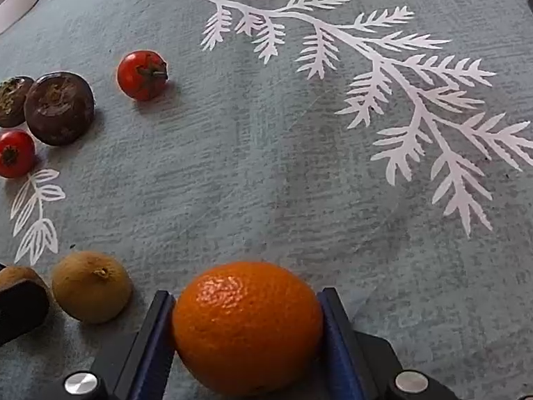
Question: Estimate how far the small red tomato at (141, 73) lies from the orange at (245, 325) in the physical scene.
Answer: 158 mm

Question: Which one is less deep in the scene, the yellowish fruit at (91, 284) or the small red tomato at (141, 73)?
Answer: the yellowish fruit

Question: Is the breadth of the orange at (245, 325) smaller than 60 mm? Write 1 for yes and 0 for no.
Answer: 1

